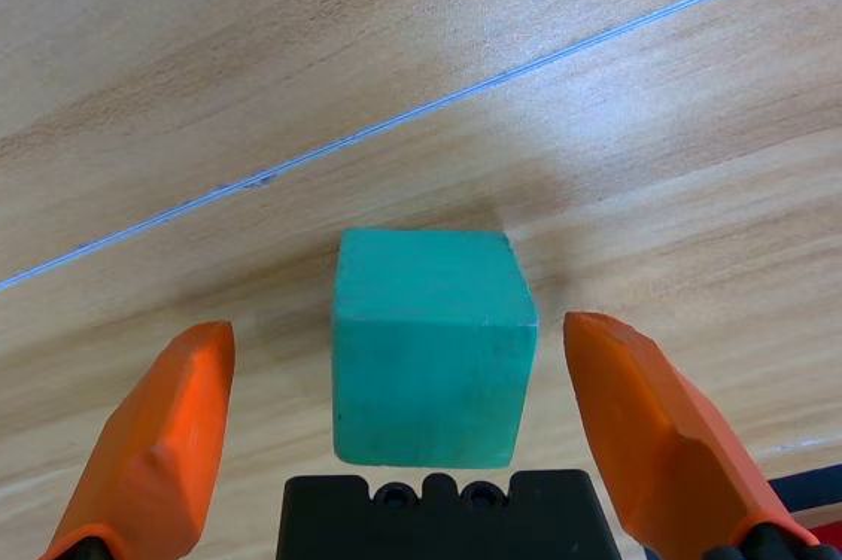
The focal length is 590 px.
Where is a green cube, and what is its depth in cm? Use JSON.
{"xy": [432, 306], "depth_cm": 11.4}
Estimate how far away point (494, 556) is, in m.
0.069
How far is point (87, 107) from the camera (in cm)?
13.1
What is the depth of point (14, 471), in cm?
19.8
